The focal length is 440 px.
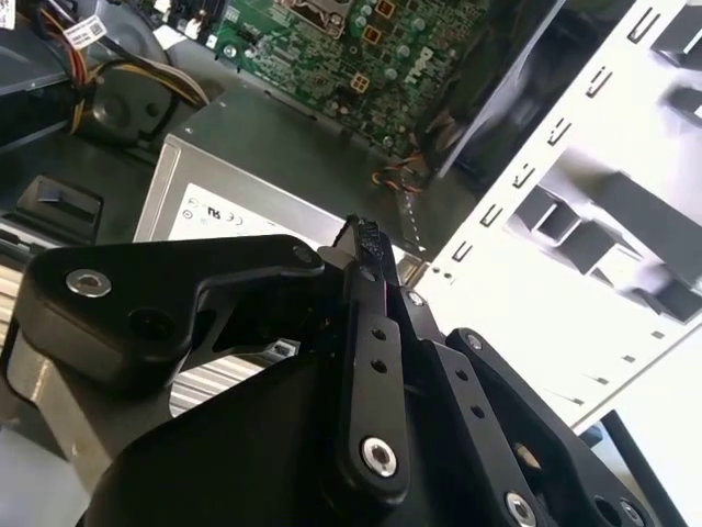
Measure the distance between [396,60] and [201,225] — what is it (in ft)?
0.618

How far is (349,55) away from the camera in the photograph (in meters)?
0.308

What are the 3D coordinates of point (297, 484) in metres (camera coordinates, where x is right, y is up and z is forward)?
(-0.007, -0.031, 0.061)

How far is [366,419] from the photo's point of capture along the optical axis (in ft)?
0.222

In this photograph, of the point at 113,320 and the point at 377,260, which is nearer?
the point at 113,320

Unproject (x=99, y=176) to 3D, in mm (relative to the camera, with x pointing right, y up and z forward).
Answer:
(-180, 62, 310)

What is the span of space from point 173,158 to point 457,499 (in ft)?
0.617

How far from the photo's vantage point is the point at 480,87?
21.1 cm

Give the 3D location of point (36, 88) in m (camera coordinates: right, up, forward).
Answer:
(-0.185, 0.103, 0.253)

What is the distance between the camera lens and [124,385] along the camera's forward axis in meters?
0.066

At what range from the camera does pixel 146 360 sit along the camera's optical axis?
0.211ft

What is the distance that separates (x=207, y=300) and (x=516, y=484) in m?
0.064

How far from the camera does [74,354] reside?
6.6cm

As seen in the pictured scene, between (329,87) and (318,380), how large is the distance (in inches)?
11.07

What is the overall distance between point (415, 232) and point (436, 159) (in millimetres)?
48

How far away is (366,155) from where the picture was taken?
1.106 ft

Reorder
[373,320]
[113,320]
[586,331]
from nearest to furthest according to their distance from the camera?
[113,320], [373,320], [586,331]

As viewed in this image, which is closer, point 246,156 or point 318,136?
point 246,156

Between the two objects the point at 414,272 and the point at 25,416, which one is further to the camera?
the point at 414,272

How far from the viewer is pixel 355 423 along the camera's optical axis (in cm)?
6.6

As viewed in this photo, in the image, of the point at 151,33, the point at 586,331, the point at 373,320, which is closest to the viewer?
the point at 373,320

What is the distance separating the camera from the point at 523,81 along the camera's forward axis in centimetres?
18.5
